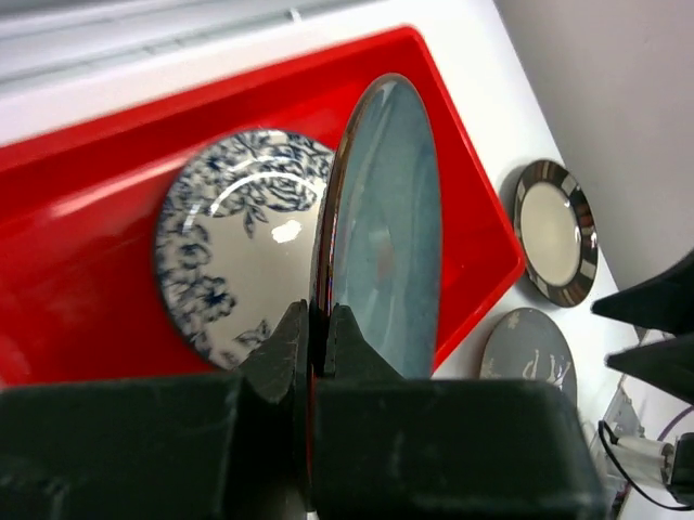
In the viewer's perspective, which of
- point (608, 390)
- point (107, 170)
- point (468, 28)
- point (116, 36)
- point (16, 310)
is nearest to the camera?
point (16, 310)

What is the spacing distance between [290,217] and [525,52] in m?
0.632

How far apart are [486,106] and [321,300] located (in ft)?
1.891

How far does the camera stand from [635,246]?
2.642 feet

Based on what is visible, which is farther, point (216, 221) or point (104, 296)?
point (216, 221)

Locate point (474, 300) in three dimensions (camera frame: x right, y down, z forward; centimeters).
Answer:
(12.8, 4.2, 44.1)

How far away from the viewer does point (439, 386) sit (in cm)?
3.5

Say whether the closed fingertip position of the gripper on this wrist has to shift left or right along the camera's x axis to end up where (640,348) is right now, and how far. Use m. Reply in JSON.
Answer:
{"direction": "right", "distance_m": 0.245}

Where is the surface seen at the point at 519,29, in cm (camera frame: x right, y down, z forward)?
(30.3, -41.5, 75.7)

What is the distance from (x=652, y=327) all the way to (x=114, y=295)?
0.499 meters

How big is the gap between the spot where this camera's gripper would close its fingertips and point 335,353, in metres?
0.053

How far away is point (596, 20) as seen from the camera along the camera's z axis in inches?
26.95

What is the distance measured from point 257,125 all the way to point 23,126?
0.176 meters

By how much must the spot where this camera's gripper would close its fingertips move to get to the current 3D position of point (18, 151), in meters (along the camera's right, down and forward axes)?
(-0.179, -0.080, 0.086)

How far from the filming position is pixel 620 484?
2.061 ft

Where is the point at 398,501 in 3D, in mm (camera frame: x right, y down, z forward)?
(3, 17, 29)

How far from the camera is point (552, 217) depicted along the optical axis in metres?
0.653

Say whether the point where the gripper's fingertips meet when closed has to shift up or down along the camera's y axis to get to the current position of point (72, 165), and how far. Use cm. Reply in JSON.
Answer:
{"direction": "up", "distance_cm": 7.9}

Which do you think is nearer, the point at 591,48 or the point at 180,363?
the point at 180,363

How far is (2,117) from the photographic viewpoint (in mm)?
288

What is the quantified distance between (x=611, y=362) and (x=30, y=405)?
1.357 ft

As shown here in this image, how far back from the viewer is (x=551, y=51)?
0.745 metres

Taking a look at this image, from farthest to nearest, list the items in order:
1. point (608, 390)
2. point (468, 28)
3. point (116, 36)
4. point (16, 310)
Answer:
point (608, 390), point (468, 28), point (116, 36), point (16, 310)

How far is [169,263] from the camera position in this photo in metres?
0.307

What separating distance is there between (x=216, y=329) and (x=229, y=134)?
15.7 centimetres

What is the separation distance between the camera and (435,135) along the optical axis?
0.464 meters

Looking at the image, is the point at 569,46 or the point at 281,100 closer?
the point at 281,100
